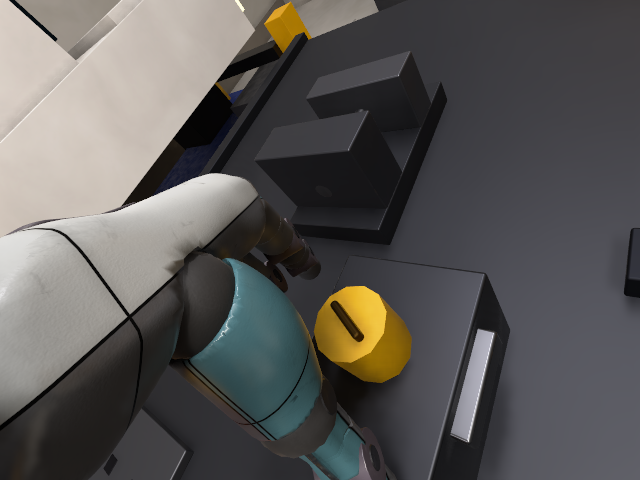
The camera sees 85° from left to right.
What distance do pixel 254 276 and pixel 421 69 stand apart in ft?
1.70

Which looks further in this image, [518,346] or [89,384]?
[518,346]

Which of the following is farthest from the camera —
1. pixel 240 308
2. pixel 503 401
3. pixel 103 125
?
pixel 103 125

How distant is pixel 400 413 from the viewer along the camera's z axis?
186 mm

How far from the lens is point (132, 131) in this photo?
1.62 m

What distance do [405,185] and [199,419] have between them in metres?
0.34

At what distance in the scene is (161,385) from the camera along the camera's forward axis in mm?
436

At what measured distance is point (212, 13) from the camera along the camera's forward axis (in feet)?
6.14

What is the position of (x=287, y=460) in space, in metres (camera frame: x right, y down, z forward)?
(-0.028, 0.188, 0.298)

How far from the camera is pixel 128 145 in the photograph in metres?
1.61

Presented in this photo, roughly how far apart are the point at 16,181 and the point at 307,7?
3.67m

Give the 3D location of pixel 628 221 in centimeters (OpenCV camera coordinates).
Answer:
(23.0, -1.4, 26.1)

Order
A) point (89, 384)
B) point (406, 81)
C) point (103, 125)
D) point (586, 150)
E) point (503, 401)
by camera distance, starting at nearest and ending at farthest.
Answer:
point (89, 384)
point (503, 401)
point (586, 150)
point (406, 81)
point (103, 125)

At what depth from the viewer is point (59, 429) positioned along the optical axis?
0.06m

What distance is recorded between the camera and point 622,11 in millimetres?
375

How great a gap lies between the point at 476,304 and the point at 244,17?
231.2cm

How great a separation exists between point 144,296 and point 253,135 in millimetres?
670

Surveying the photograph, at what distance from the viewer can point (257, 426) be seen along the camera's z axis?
0.352ft

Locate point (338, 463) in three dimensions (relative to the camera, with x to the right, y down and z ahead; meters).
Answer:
(0.007, 0.083, 0.130)

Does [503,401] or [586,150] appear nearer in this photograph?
[503,401]

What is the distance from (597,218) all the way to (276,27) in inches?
86.68

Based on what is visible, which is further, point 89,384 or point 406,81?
point 406,81

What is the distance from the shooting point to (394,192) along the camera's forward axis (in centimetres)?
36.4
